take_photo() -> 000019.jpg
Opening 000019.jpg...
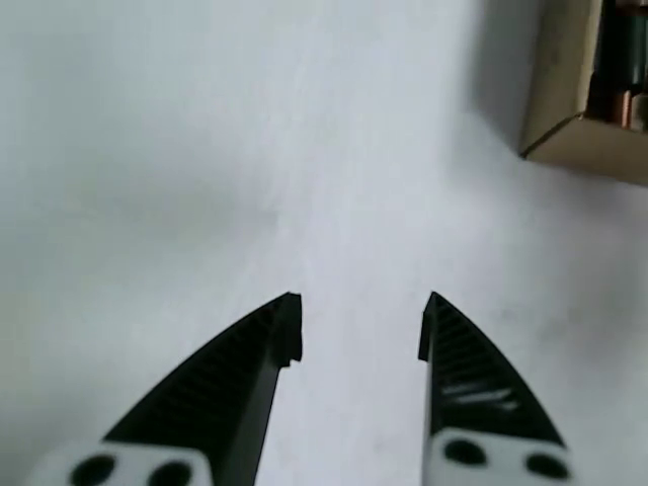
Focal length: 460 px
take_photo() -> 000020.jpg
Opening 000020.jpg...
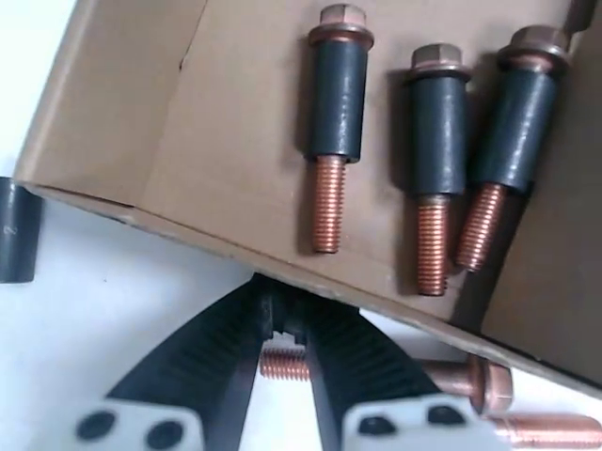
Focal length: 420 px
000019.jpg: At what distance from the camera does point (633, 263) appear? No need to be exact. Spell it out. Two hundred twenty-three millimetres.
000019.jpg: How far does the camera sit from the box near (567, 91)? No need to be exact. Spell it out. One hundred ninety-three millimetres.
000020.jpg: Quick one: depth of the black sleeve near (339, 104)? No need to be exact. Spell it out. One hundred twenty-four millimetres.
